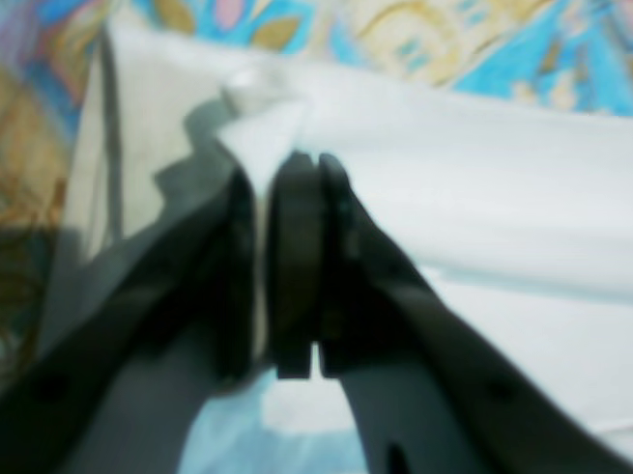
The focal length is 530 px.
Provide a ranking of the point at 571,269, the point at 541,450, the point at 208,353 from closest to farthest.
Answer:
the point at 541,450 < the point at 208,353 < the point at 571,269

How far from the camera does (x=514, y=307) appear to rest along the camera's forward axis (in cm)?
17.8

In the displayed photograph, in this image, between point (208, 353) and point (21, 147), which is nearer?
point (208, 353)

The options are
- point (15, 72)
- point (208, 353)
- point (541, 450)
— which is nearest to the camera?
point (541, 450)

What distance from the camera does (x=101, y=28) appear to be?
0.439 feet

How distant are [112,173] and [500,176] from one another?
116mm

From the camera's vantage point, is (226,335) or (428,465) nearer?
(428,465)

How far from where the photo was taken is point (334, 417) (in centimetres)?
15.9

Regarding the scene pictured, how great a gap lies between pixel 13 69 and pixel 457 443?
132 mm

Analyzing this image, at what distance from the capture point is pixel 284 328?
9.7 cm

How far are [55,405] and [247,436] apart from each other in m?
0.100

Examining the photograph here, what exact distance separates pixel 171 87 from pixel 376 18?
0.067m

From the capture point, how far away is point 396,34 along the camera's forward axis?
16.4cm

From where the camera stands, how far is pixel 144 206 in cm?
13.7

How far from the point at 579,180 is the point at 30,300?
0.171m

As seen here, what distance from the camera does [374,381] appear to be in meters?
0.087

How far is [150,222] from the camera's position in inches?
5.39

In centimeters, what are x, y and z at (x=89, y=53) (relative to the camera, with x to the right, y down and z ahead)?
(-6.0, -4.8, 13.3)

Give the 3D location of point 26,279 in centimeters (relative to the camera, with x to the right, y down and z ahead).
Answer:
(-7.5, 1.1, 13.2)

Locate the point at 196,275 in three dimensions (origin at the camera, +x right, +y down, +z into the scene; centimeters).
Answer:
(-2.0, 0.6, 8.5)

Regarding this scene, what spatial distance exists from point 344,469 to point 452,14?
148 mm

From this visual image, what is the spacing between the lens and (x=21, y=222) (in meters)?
0.131

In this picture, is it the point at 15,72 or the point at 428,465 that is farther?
the point at 15,72
